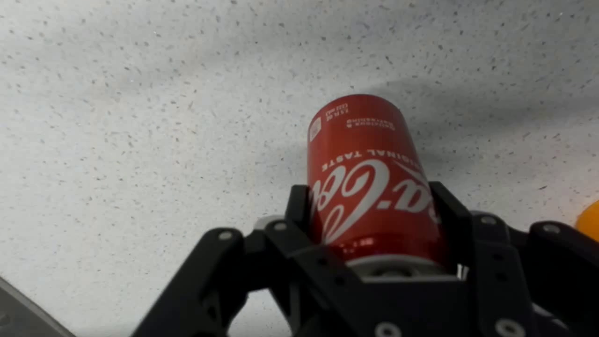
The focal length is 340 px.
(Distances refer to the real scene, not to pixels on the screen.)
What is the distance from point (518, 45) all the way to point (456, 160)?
0.084 metres

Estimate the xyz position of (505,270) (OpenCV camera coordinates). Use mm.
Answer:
(52, 27, 87)

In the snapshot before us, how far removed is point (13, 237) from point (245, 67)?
10.94 inches

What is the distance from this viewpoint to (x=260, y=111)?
225 mm

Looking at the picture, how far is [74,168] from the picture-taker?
25.8 cm

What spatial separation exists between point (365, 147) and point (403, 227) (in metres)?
0.041

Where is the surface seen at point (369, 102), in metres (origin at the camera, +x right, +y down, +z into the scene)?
(0.034, -0.032, 0.175)

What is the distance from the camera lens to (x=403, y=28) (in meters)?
0.191

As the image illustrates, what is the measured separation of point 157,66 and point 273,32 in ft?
0.246

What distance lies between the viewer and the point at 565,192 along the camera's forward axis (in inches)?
10.33

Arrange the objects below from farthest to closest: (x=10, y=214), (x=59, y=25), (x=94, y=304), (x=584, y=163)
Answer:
(x=94, y=304)
(x=10, y=214)
(x=584, y=163)
(x=59, y=25)

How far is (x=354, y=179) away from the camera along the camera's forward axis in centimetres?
13.8

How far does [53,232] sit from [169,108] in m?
0.184

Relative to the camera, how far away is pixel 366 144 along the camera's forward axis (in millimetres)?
150

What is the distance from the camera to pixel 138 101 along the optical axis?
0.222 meters

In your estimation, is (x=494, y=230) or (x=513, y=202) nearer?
(x=494, y=230)

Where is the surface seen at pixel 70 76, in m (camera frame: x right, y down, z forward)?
(-0.144, -0.055, 0.212)

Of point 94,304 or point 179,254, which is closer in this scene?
point 179,254

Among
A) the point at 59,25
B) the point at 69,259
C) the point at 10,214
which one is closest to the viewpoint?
the point at 59,25

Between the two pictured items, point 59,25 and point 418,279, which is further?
point 59,25

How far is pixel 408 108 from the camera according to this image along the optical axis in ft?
0.724

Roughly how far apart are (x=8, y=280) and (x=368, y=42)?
1.370ft

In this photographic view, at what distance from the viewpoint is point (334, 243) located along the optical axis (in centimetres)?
12.4
